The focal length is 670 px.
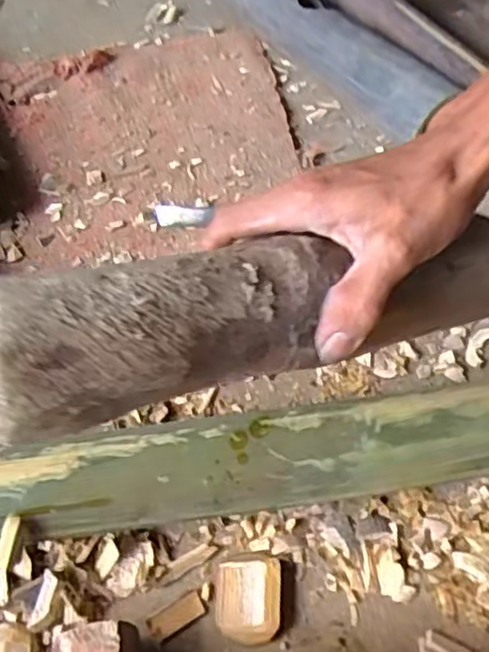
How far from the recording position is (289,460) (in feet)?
1.397

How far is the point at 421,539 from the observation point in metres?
0.456

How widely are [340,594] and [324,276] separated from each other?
0.234 meters

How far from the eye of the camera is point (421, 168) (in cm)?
30.0

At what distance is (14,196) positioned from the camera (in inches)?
25.29

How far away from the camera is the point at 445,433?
436 millimetres

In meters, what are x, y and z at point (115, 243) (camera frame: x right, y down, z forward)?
(-0.119, -0.076, 0.603)

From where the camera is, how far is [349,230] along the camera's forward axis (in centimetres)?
30.1

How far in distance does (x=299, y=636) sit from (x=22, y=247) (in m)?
0.388

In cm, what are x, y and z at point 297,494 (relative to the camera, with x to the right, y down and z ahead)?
(3.1, 10.2, 43.2)

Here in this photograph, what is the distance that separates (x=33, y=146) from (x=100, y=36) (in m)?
0.292

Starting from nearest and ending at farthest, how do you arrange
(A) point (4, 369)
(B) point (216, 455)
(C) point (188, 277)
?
(A) point (4, 369)
(C) point (188, 277)
(B) point (216, 455)

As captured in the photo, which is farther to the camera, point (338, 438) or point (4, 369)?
point (338, 438)

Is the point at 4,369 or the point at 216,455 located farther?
the point at 216,455

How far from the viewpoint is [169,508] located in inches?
16.54

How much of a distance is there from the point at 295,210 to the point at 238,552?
250 mm

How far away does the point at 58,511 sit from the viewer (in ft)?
1.351

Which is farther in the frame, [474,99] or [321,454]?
[321,454]

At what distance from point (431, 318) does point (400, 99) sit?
14.46 inches

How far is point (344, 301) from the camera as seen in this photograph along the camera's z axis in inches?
11.47

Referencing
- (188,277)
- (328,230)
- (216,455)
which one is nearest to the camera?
(188,277)

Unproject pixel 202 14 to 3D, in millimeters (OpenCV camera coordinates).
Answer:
(-53, -409, 834)

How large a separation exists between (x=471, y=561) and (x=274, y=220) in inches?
10.53
